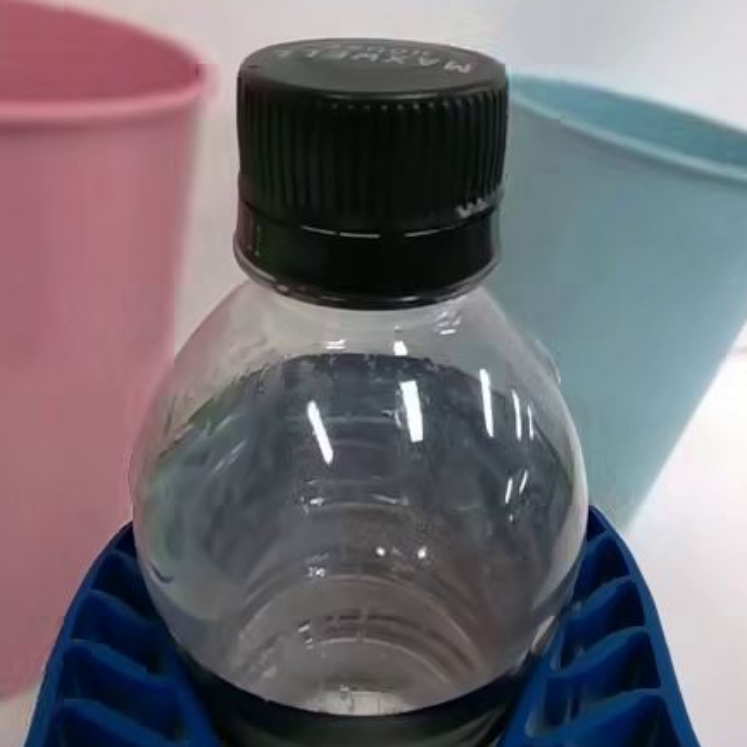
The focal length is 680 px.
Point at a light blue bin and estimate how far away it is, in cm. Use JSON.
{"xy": [639, 256], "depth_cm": 28.7}
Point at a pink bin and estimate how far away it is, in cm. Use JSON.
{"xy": [73, 171], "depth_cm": 16.2}
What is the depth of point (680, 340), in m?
0.309
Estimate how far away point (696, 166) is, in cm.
26.6
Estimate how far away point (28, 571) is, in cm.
22.3
